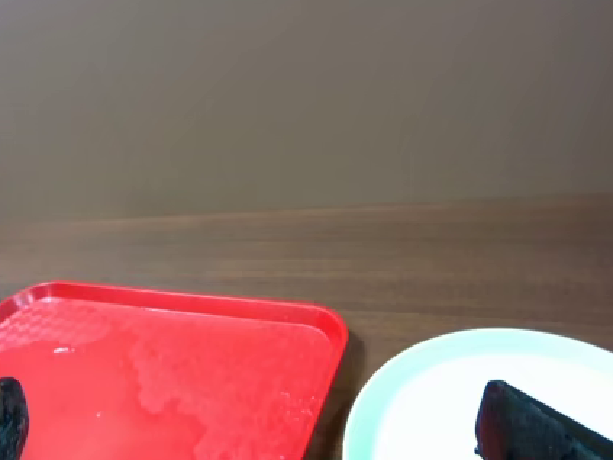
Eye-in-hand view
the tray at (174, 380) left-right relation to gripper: Left
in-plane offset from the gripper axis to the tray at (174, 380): Left by 2.6 inches, down by 7.9 inches
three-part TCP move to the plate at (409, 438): Right by 3.8 inches, down by 6.5 inches, forward by 5.4 inches
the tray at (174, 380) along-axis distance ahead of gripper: 8.9 inches
